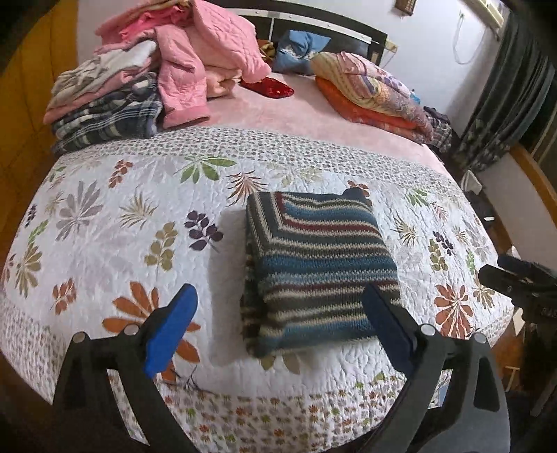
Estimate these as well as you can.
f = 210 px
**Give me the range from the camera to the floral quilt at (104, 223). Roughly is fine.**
32cm

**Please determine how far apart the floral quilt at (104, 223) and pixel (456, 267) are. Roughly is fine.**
82cm

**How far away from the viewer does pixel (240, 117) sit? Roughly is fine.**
63cm

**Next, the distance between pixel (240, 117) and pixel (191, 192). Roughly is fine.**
37cm

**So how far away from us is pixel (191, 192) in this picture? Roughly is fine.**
40cm

